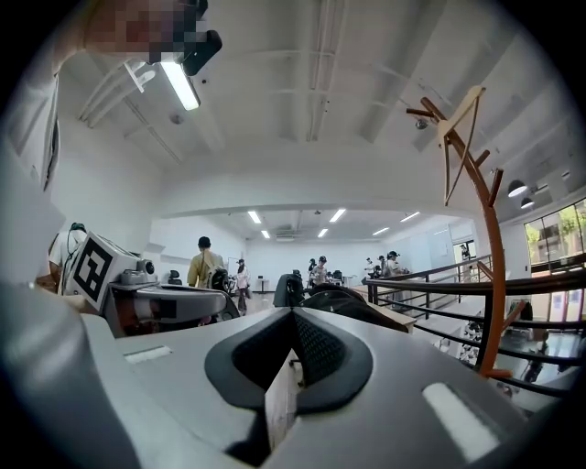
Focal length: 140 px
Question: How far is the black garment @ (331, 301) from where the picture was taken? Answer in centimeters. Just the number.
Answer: 42

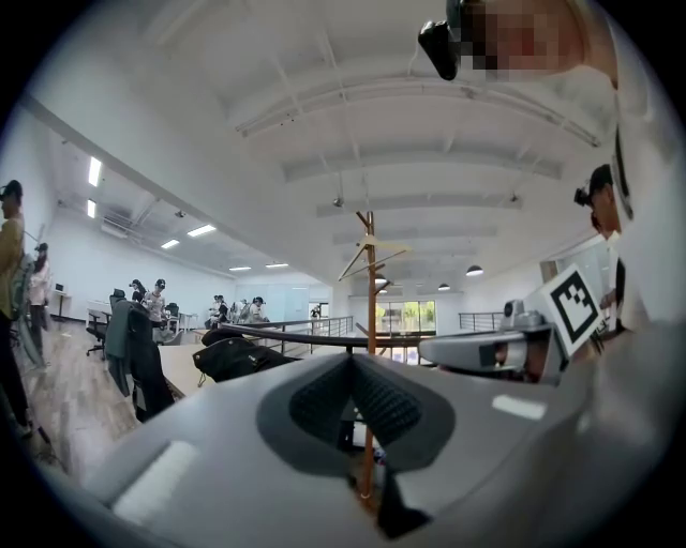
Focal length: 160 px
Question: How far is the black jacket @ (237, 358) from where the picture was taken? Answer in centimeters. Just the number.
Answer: 37

